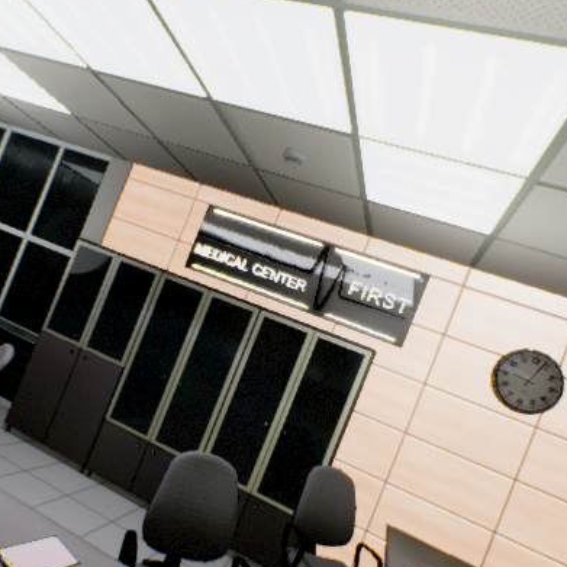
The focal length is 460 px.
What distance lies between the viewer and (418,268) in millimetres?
4643

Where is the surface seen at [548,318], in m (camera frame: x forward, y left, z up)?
(4.30, -2.39, -0.34)

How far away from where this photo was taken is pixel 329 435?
156 inches

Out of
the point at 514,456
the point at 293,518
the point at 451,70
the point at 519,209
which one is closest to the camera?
the point at 451,70

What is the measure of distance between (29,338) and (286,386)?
11.2 feet

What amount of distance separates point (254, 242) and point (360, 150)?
215cm

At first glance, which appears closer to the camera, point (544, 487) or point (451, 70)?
point (451, 70)

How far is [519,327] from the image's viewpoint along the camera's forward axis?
4.33 m

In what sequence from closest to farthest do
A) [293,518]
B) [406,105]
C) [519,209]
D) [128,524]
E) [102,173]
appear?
1. [406,105]
2. [519,209]
3. [293,518]
4. [128,524]
5. [102,173]

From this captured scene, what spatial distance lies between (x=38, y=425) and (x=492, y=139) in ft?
15.5

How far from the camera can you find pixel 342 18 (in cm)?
202

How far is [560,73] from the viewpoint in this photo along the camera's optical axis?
185cm

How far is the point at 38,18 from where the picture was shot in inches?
118

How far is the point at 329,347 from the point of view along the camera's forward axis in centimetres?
412

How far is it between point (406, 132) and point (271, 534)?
132 inches

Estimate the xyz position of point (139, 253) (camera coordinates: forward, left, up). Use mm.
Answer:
(5371, 1673, 332)

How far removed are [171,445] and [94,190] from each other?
3.29m

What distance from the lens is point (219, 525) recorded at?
8.19ft

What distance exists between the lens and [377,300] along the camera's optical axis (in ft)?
15.1

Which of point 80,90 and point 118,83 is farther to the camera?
point 80,90

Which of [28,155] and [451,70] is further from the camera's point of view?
[28,155]

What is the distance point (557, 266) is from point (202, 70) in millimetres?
2894

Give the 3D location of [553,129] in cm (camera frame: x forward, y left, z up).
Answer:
(217, -117, 66)
